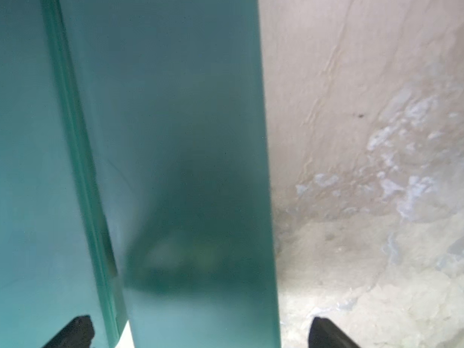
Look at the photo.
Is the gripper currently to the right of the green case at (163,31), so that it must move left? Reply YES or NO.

YES.

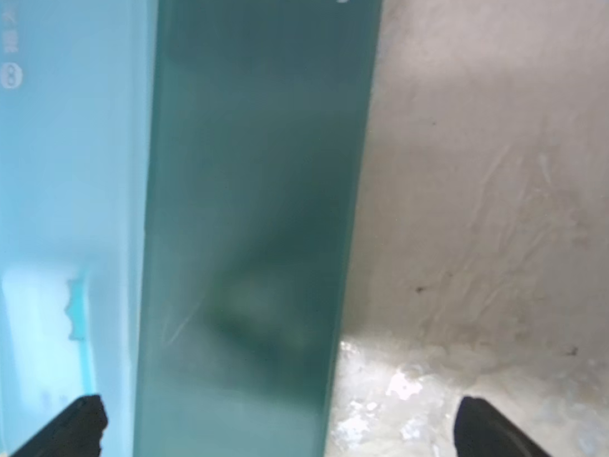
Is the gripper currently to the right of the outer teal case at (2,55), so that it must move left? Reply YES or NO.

YES.

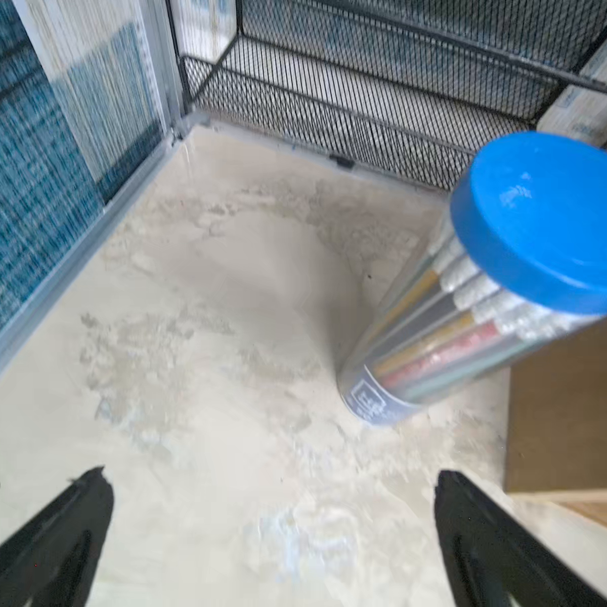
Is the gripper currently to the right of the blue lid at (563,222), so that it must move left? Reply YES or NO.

NO.

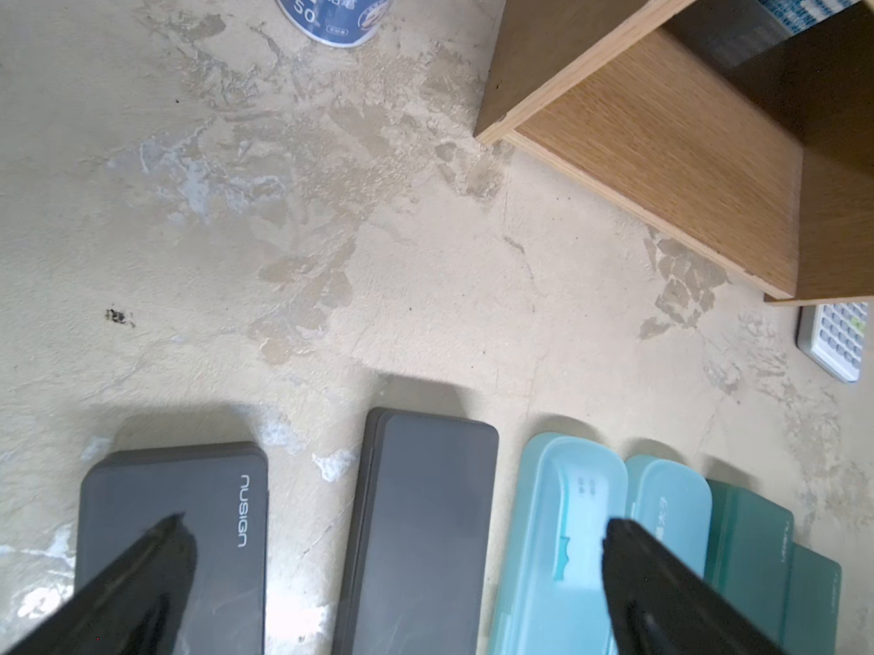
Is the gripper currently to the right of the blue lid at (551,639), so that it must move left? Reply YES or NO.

NO.

